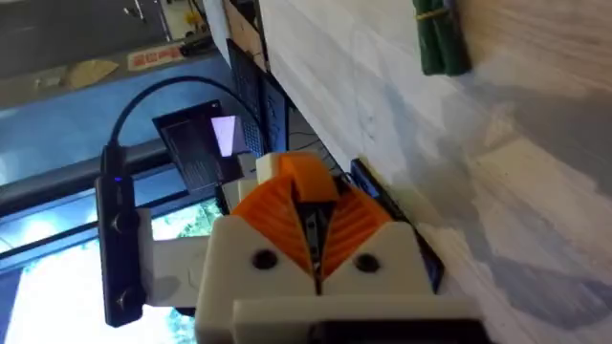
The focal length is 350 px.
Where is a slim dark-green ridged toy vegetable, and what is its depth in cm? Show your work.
Pixel: (440, 38)
Edge pixels: (418, 40), (461, 34)
Apparent span = sqrt((461 - 418)^2 + (40 - 34)^2) = 43 px
Actual span: about 3.0 cm
Depth = focal length * actual span / apparent span = 350 * 3.0 / 43 = 24.4 cm
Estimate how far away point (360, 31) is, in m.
0.388
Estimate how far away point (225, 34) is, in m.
2.224
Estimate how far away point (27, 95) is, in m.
2.840
